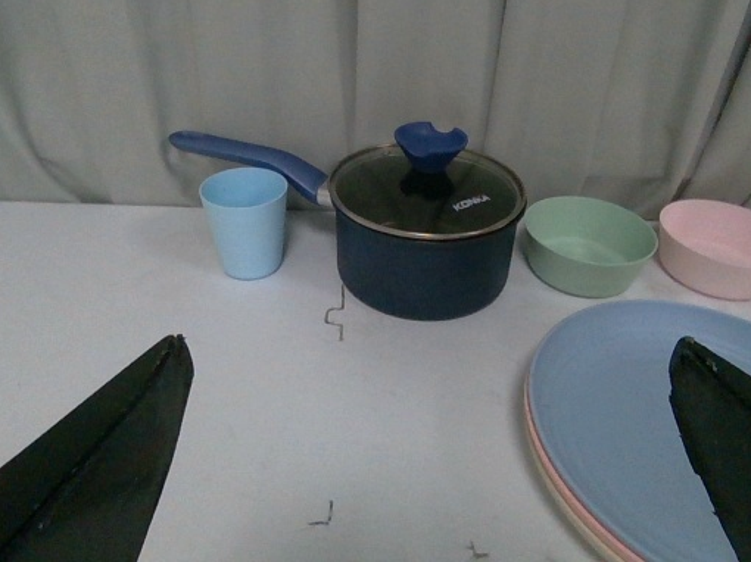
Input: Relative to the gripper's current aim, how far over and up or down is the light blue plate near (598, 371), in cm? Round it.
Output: 17 cm right / 25 cm down
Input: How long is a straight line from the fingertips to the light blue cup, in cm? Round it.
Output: 43 cm
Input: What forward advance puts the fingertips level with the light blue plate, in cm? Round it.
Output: 25 cm
